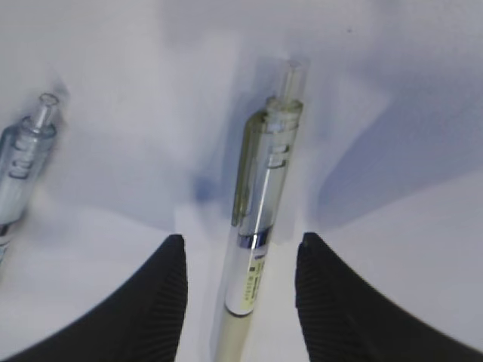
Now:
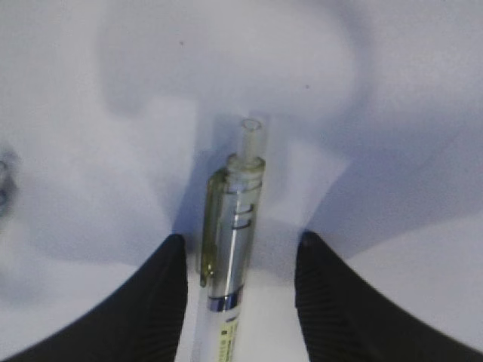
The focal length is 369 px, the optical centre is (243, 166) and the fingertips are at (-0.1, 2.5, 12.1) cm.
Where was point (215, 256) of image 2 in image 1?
[247, 197]
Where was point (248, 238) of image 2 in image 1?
[282, 178]
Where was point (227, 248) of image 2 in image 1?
[260, 187]
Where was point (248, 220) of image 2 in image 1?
[283, 160]
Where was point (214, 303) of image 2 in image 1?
[244, 240]
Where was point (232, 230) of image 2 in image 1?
[266, 169]
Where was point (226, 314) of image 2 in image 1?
[255, 251]
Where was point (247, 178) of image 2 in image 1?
[285, 118]
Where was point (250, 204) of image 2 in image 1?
[285, 145]
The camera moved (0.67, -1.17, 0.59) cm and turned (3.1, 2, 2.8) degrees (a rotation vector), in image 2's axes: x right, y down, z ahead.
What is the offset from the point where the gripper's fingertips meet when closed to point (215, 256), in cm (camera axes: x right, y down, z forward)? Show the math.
Same point in image 1: (247, 197)
Lens distortion: small
With the camera's turn undone = (247, 197) rotated by (-3.1, -2, -2.8) degrees = (236, 217)
Parallax in y = 217 - 256 = -39 px
Pixels from centre = 217 - 166 = 51 px
Depth = (focal length · move down - pixels from centre · move ahead) / parallax = (369 · (-1.17) - 51 · 0.59) / (-39) = (-431.73 - 30.09) / (-39) = -461.82 / (-39) = 11.8 cm
Right of the camera = (x - centre x) · depth / focal length = (215 - 243) · 11.8 / 369 = -0.9 cm
Down from the camera = (y - centre y) · depth / focal length = (256 - 166) · 11.8 / 369 = 2.9 cm
From the fingertips = (right, down, depth) - fingertips = (-0.9, 2.9, 11.8) - (-0.1, 2.5, 12.1) = (-0.8, 0.4, -0.3) cm
Would the fingertips close on that exact spot? yes
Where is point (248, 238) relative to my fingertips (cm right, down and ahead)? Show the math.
Same point in image 1: (282, 178)
Lens distortion: small
With the camera's turn undone = (282, 178) rotated by (-3.1, -2, -2.8) degrees = (270, 196)
Parallax in y = 196 - 238 = -42 px
Pixels from centre = 196 - 166 = 30 px
Depth = (focal length · move down - pixels from centre · move ahead) / parallax = (369 · (-1.17) - 30 · 0.59) / (-42) = (-431.73 - 17.7) / (-42) = -449.43 / (-42) = 10.7 cm
Right of the camera = (x - centre x) · depth / focal length = (248 - 243) · 10.7 / 369 = 0.1 cm
Down from the camera = (y - centre y) · depth / focal length = (238 - 166) · 10.7 / 369 = 2.1 cm
From the fingertips = (right, down, depth) - fingertips = (0.1, 2.1, 10.7) - (-0.1, 2.5, 12.1) = (0.2, -0.4, -1.4) cm
Would the fingertips close on that exact spot? yes
